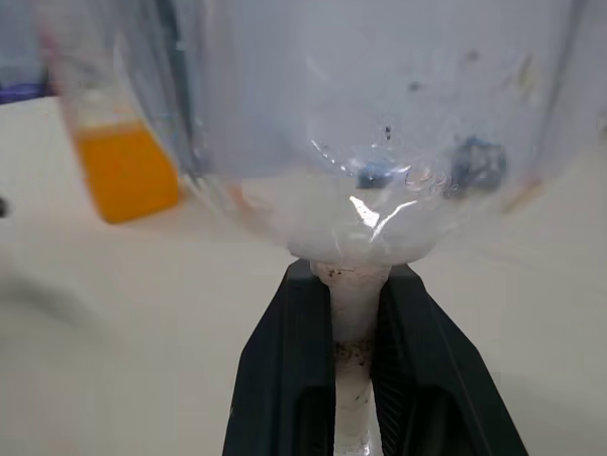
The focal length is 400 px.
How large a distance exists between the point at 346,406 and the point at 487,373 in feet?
0.105

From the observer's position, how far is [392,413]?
2.65 inches

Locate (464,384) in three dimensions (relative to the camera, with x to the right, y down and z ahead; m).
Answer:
(0.024, 0.024, 0.060)

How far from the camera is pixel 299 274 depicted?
0.246 feet

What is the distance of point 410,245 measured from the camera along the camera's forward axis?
6.8cm

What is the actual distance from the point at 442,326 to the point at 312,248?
0.025 m

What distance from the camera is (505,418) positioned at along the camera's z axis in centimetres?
5.8

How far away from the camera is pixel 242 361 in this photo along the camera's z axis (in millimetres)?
63

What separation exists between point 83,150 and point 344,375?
21.9cm

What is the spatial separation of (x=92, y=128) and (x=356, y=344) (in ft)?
0.717

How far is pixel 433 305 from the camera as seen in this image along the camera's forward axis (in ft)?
0.231

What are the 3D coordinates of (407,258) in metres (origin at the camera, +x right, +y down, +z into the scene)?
(0.018, 0.005, 0.070)

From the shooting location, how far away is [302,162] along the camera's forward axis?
2.72 inches

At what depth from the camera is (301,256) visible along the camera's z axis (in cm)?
7.1

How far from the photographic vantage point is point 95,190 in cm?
24.6

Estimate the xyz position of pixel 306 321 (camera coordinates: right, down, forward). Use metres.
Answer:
(0.000, 0.015, 0.066)
